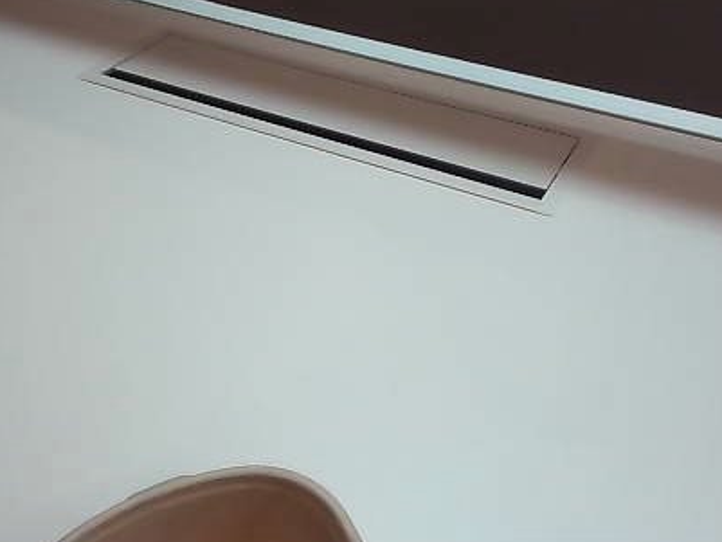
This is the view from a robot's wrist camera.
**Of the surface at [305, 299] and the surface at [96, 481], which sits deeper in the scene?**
the surface at [305, 299]

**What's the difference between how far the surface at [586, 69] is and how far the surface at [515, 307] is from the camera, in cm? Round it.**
15 cm

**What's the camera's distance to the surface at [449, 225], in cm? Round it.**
52 cm

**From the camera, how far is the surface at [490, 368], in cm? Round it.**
42 cm

